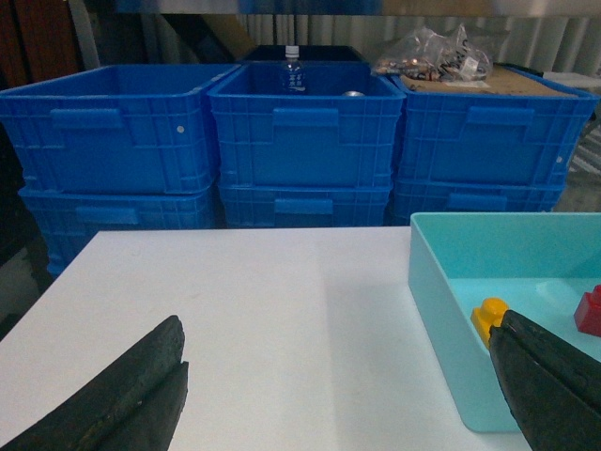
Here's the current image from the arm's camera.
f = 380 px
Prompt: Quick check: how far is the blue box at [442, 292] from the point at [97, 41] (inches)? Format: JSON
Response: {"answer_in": 36.5}

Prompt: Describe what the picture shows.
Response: A white tabletop with a teal bin holding a yellow and a red object on the right, dark gripper fingers at the lower edges, and stacked blue crates behind.

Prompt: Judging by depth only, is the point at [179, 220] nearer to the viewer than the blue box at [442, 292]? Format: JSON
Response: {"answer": false}

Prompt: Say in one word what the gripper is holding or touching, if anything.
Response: nothing

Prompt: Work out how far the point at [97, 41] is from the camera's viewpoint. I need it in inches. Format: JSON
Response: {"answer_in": 33.8}

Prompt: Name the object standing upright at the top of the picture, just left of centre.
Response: a clear plastic bottle

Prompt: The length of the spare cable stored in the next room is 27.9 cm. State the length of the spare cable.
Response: 27.9 cm

